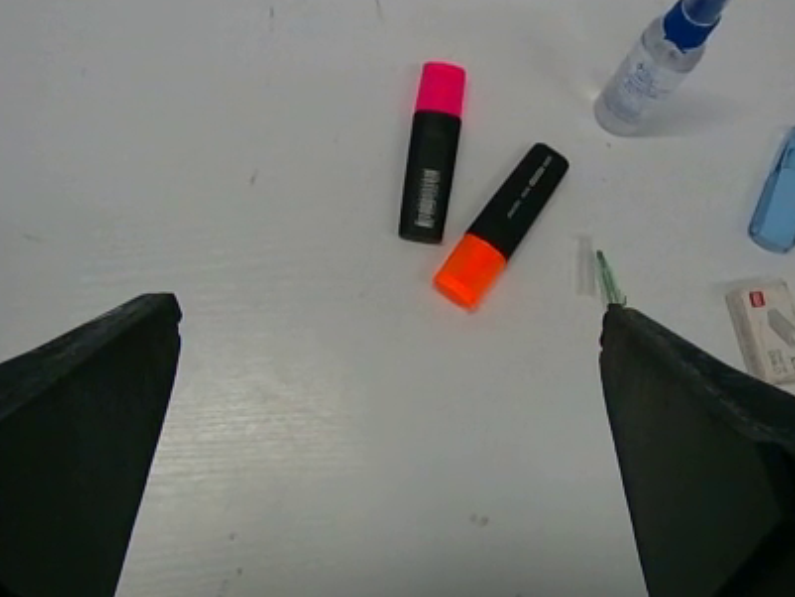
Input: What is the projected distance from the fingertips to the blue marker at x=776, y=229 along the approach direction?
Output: 7.8 in
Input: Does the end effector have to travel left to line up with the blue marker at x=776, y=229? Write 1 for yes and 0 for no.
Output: 0
